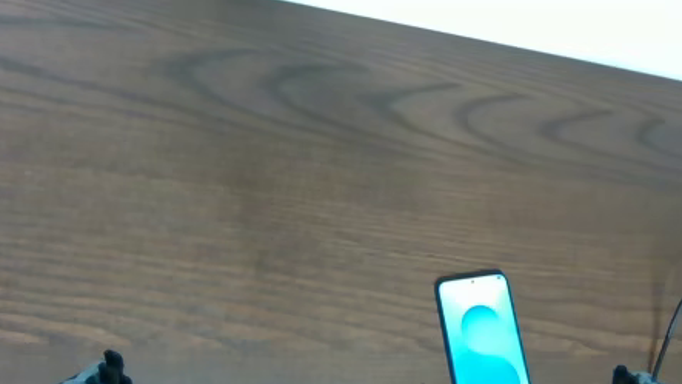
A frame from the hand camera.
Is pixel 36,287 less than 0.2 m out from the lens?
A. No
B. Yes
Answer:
A
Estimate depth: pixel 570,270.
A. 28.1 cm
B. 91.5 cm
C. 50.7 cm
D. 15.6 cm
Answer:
C
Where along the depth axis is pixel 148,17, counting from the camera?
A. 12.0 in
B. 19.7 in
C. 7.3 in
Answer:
B
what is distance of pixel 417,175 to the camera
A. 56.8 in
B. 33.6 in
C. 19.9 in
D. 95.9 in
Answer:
C
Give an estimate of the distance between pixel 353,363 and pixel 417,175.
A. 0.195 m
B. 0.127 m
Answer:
A
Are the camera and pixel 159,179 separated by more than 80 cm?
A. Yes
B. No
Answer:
B
